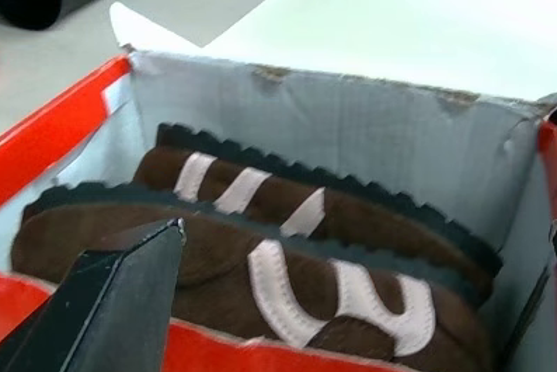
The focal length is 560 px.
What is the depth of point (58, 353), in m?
0.06
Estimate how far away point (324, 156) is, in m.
0.26
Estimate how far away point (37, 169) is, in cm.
21.3
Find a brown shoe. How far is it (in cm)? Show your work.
Pixel: (329, 214)
Edges: (144, 157), (497, 259)
Size in the image = sqrt((497 - 144)**2 + (259 - 157)**2) = 367 px
Real size ~ 15.3 cm
Distance from the camera = focal length * real size / size in the image = 560 * 15.3 / 367 = 23.3 cm
